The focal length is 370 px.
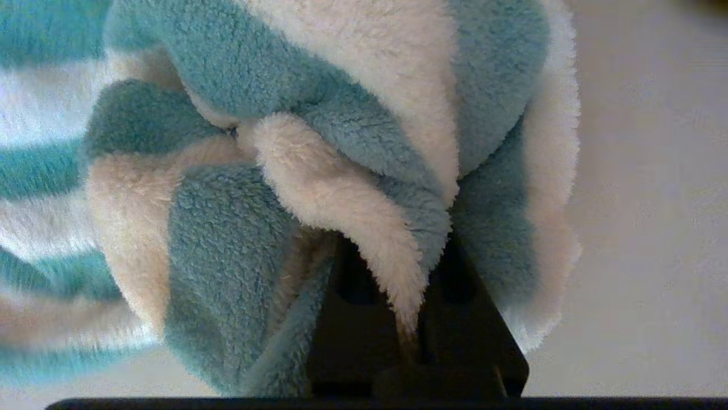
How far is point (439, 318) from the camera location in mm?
77

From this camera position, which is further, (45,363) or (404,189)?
(45,363)

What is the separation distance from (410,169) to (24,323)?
196 mm

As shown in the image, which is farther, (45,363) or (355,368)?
(45,363)

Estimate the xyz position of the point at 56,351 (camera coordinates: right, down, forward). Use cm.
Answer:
(-14.0, 6.5, 16.4)

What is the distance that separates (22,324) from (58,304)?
0.020 meters

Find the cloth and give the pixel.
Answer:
(318, 171)

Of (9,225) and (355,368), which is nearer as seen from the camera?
(355,368)

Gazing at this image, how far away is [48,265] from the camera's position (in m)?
0.164

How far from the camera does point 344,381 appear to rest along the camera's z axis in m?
0.063

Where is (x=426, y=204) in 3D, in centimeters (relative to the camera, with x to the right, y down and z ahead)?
(1.5, -0.1, 9.3)

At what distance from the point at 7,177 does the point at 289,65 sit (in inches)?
6.01

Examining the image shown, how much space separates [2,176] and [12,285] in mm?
51

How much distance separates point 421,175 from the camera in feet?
0.307

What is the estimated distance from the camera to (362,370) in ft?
0.214

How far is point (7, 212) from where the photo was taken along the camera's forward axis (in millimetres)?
160

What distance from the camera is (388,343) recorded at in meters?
0.070

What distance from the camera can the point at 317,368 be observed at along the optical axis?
65 mm
